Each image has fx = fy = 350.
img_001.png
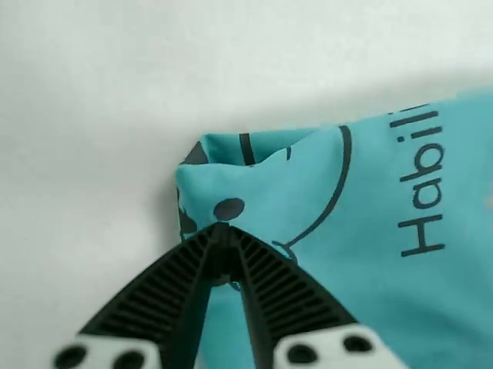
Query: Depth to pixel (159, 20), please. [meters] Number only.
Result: 0.149
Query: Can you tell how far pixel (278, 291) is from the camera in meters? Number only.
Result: 0.094
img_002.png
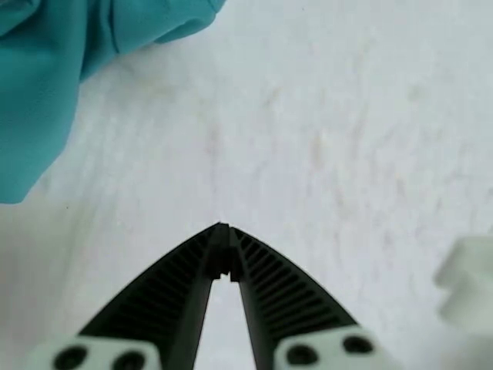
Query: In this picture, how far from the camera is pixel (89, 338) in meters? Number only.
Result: 0.076
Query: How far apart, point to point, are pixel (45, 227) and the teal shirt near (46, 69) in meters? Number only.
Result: 0.095
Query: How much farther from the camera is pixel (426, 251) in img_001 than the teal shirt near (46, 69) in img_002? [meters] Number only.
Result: 0.021
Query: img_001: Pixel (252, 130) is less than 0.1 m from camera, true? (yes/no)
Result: no
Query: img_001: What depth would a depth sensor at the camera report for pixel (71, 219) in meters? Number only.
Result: 0.168
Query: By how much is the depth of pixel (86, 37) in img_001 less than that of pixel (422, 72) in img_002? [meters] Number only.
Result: 0.034
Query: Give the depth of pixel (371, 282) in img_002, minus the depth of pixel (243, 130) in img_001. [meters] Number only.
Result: 0.056
